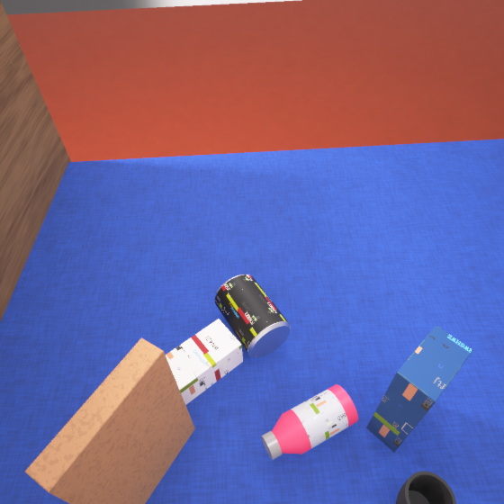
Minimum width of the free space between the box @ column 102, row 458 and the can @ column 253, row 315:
12 centimeters
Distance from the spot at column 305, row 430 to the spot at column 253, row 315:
16 centimeters
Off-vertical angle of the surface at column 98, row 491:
0 deg
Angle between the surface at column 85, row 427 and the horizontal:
0 deg
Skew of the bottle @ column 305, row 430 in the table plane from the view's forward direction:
65 deg
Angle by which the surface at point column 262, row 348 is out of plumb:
0 deg
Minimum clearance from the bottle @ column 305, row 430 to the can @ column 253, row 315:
9 centimeters
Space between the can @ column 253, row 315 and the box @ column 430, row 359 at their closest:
16 centimeters
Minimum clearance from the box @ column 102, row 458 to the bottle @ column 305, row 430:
9 centimeters
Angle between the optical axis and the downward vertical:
42 deg
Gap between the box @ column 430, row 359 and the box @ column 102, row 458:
23 centimeters
